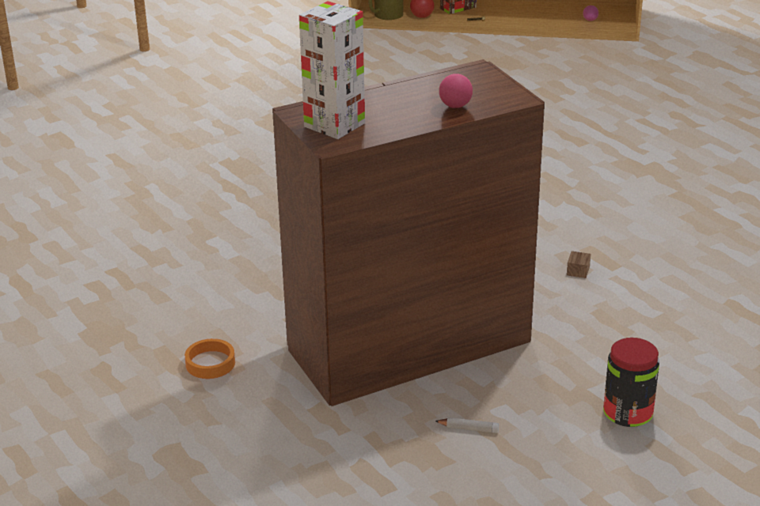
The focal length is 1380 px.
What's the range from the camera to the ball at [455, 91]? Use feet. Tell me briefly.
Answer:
The camera is 7.5 ft from the ball at [455, 91].
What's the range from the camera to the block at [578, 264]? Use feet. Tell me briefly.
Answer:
The camera is 9.0 ft from the block at [578, 264].
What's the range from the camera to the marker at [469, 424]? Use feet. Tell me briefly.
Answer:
The camera is 7.8 ft from the marker at [469, 424].
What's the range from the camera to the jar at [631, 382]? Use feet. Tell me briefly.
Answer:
The camera is 7.6 ft from the jar at [631, 382].
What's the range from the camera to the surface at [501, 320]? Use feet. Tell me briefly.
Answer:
The camera is 8.3 ft from the surface at [501, 320].
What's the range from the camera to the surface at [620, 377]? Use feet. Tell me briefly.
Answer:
The camera is 7.6 ft from the surface at [620, 377].
